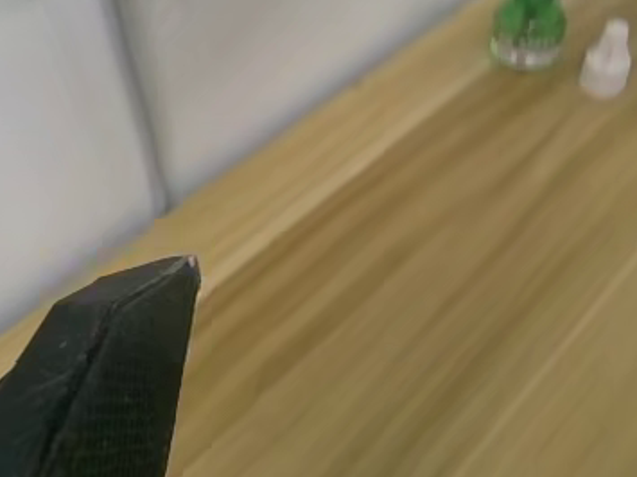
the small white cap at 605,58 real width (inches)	1.0
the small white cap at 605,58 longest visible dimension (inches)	1.9
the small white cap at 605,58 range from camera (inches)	16.0
